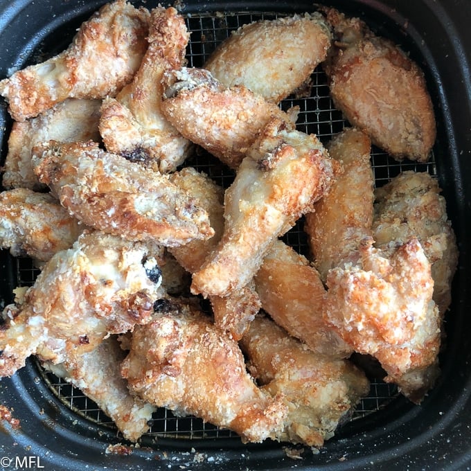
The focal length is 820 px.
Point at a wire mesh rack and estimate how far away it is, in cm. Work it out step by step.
Position in the image: (307, 122)
Opposite edges: (154, 434), (279, 15)
Size in pixels = sqrt((279 - 154)**2 + (434 - 15)**2) = 437 px
Real size ~ 22.4 cm
Depth = focal length * real size / size in pixels = 820 * 22.4 / 437 = 42.0 cm
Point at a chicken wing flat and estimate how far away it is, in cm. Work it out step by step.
Position in the image: (119, 194)
Opposite edges: (33, 155), (210, 235)
Size in pixels = sqrt((210 - 33)**2 + (235 - 155)**2) = 194 px
Real size ~ 8.5 cm
Depth = focal length * real size / size in pixels = 820 * 8.5 / 194 = 35.9 cm
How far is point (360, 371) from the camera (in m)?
0.396
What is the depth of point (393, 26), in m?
0.409
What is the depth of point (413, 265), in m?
0.349
